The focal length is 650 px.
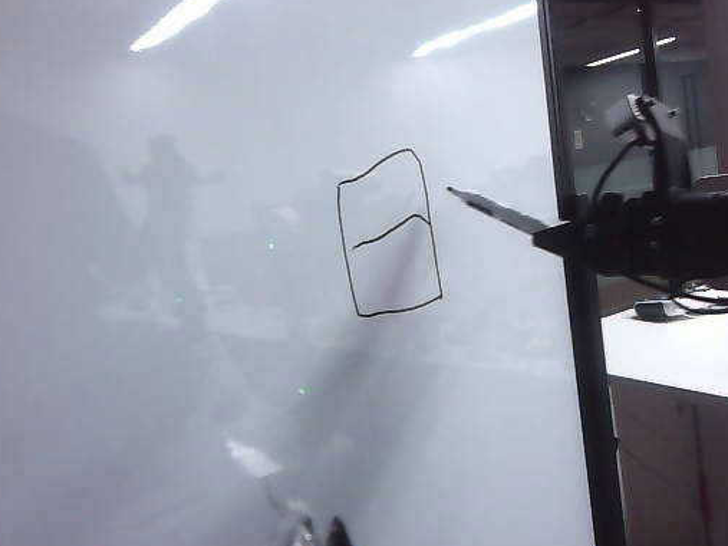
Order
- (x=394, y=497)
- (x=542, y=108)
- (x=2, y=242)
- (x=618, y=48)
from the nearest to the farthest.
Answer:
(x=2, y=242), (x=394, y=497), (x=542, y=108), (x=618, y=48)

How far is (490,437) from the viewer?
2.178 ft

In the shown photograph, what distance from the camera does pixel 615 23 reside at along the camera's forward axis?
360.4 cm

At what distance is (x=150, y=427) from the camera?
453 millimetres

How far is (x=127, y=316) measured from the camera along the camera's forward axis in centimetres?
44.0

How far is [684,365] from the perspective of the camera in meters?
1.316

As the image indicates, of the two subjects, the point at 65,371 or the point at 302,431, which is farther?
the point at 302,431

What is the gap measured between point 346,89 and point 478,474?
395mm

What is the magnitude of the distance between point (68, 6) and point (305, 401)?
32.2cm

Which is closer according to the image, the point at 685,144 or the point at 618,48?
the point at 685,144

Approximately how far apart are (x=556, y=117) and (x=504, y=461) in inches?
14.67

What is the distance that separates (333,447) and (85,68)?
339 mm

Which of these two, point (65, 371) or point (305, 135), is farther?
point (305, 135)

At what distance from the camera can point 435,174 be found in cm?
60.9

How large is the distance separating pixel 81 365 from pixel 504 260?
16.28 inches

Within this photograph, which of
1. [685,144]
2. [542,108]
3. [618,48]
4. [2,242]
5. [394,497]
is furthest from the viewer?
[618,48]

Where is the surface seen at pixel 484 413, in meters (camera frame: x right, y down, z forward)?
(0.123, 0.142, 0.657)

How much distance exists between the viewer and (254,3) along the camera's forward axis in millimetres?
491

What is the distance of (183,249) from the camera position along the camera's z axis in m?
0.461

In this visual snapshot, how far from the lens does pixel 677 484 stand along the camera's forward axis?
1.633 m

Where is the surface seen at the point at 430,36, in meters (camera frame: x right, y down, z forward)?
(0.061, -0.216, 0.599)

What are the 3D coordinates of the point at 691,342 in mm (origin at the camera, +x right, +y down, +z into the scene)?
(737, 157, 1453)

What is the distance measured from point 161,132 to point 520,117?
0.381 metres
